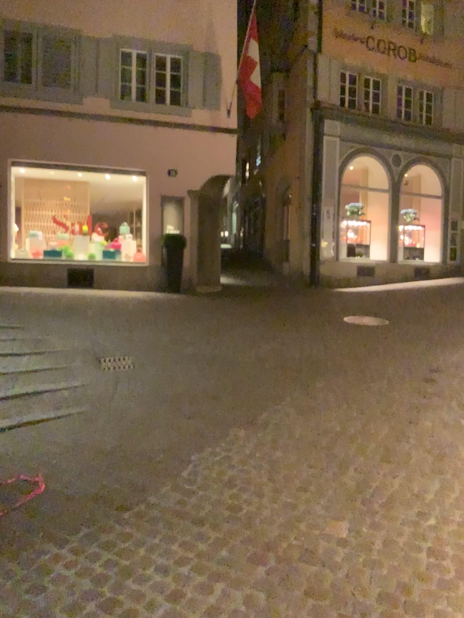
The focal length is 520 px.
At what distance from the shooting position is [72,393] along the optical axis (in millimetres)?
4738

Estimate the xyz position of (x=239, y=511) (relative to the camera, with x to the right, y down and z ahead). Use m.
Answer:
(0.05, 1.17, 2.90)

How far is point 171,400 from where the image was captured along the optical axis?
4645mm

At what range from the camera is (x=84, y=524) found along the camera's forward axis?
2781 mm

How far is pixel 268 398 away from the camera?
187 inches

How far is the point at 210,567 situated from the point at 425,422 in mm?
2390

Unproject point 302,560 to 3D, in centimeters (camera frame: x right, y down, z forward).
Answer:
(34, 123, 247)

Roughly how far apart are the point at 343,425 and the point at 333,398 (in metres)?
0.61

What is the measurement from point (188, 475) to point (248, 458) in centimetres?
47

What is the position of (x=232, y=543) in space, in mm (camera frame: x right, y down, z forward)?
(5, 1215, 2615)

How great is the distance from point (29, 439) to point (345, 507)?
2.29 m

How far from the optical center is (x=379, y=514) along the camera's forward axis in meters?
2.85

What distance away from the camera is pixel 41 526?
276 cm

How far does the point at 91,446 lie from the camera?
146 inches

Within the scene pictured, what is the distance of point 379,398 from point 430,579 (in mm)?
2450

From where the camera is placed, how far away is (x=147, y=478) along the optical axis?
129 inches

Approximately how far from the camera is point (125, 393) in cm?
478
